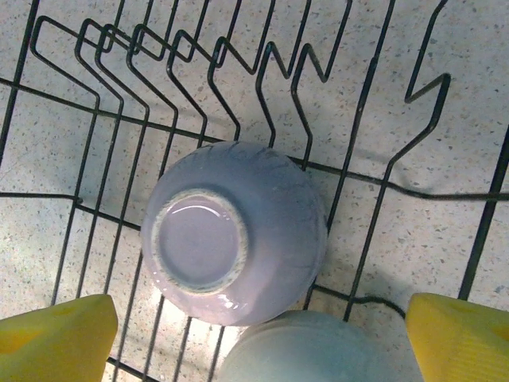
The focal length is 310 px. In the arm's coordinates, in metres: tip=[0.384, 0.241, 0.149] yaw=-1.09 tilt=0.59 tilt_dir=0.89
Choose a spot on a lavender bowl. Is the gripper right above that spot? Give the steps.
Lavender bowl: at (238, 231)
Where the gripper would land: (291, 275)
Gap right in the image ≈ -0.021 m
Gap up in the image ≈ 0.021 m
Image right, in the arm's axes = (cos(yaw), sin(yaw)) = (cos(-1.09), sin(-1.09)) = (0.462, -0.887)
Image up, in the arm's axes = (-sin(yaw), cos(yaw)) = (0.887, 0.462)
Move = gap right × image right + gap up × image up = -0.021 × (0.462, -0.887) + 0.021 × (0.887, 0.462) = (0.009, 0.028) m
Goal = tip + move = (0.384, 0.241) + (0.009, 0.028) = (0.393, 0.269) m
Distance to move = √(0.009² + 0.028²) = 0.029 m
Lined up (within 0.02 m)? 0.029 ≥ 0.02, so no
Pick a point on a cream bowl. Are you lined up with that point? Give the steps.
Cream bowl: at (318, 350)
Where the gripper would land: (291, 275)
Gap right in the image ≈ 0.011 m
Gap up in the image ≈ -0.039 m
Image right, in the arm's axes = (cos(yaw), sin(yaw)) = (cos(-1.09), sin(-1.09)) = (0.462, -0.887)
Image up, in the arm's axes = (-sin(yaw), cos(yaw)) = (0.887, 0.462)
Move = gap right × image right + gap up × image up = 0.011 × (0.462, -0.887) + (-0.039) × (0.887, 0.462) = (-0.030, -0.028) m
Goal = tip + move = (0.384, 0.241) + (-0.030, -0.028) = (0.354, 0.213) m
Distance to move = √((-0.030)² + (-0.028)²) = 0.041 m
Lined up (within 0.02 m)? 0.041 ≥ 0.02, so no
